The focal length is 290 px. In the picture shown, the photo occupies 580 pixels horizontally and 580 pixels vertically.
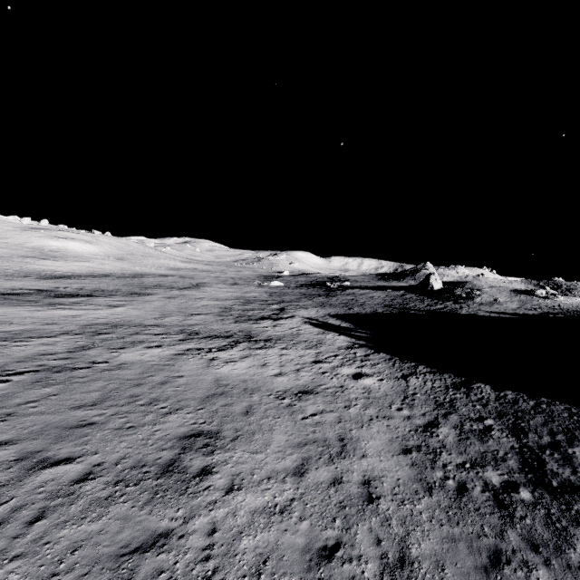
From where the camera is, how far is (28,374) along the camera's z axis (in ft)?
44.8

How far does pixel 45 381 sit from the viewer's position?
1319 cm

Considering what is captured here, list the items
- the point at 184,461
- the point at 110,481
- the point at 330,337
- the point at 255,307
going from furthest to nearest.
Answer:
1. the point at 255,307
2. the point at 330,337
3. the point at 184,461
4. the point at 110,481

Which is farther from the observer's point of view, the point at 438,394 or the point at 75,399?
the point at 438,394

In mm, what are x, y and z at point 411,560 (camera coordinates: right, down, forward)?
(2885, 6402, 6863)

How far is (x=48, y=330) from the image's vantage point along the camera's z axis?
2019cm

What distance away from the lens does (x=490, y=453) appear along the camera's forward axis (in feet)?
36.9

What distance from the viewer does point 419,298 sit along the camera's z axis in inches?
1959

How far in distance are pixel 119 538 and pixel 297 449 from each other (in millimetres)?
5729

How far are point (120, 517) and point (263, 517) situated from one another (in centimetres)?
350

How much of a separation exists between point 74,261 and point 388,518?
2990 inches

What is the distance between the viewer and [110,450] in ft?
30.7

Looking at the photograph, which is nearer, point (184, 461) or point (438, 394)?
point (184, 461)

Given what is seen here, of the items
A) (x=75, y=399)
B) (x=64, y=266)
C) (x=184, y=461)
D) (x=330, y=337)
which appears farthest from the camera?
(x=64, y=266)

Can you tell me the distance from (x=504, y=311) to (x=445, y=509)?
38.3 meters

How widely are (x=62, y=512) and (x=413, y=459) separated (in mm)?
10674

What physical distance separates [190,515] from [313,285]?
219ft

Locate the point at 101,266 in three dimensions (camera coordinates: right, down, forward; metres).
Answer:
(-41.78, -5.11, 64.12)

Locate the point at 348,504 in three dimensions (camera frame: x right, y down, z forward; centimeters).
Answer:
(167, 614, 830)

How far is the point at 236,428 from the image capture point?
1138 centimetres

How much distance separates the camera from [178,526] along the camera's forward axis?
23.3 feet

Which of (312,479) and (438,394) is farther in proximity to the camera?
(438,394)

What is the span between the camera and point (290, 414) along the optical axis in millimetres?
12844
